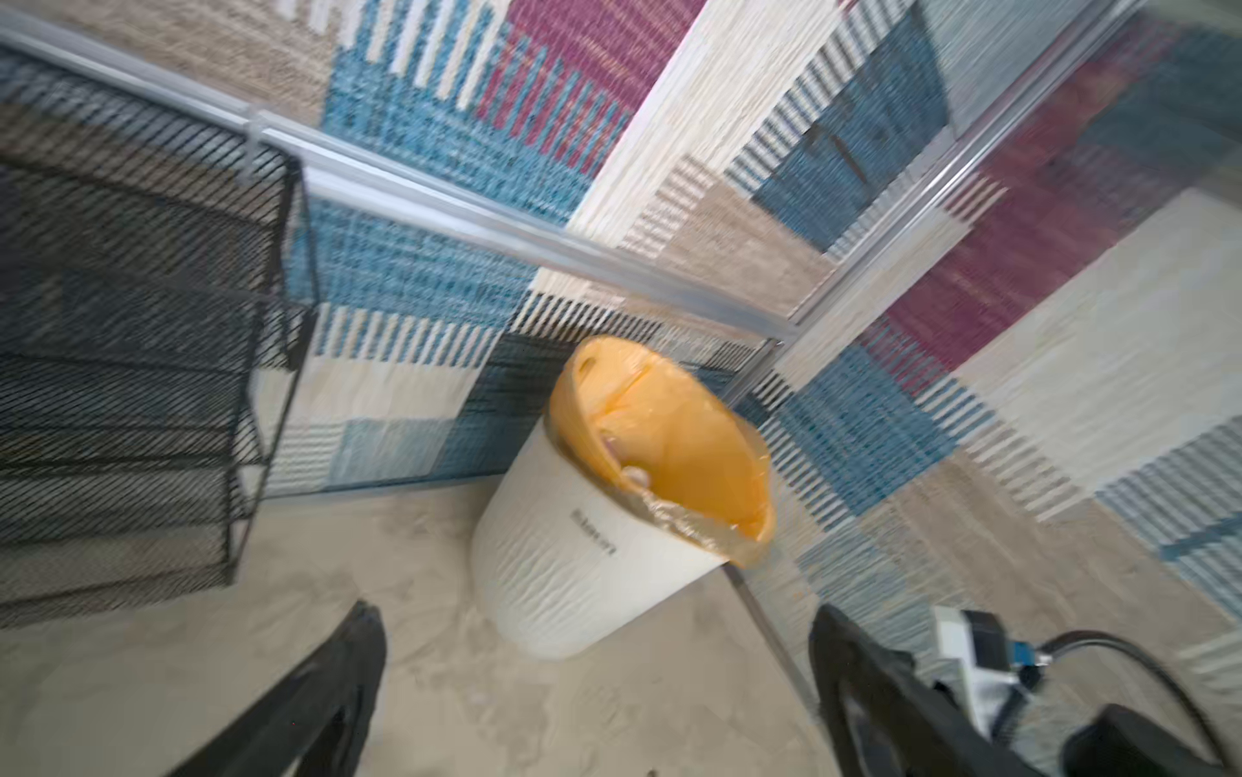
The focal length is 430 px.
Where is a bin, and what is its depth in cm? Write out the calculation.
Pixel: (591, 571)
Opposite edges: (515, 459), (714, 570)
Size in pixels = sqrt((714 - 515)^2 + (570 - 459)^2) = 228 px
True size: about 21.9 cm
Distance = focal length * true size / size in pixels = 430 * 21.9 / 228 = 41.3 cm
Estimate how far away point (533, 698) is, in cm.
49.5
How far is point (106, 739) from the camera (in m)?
0.31
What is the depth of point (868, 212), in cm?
62.4
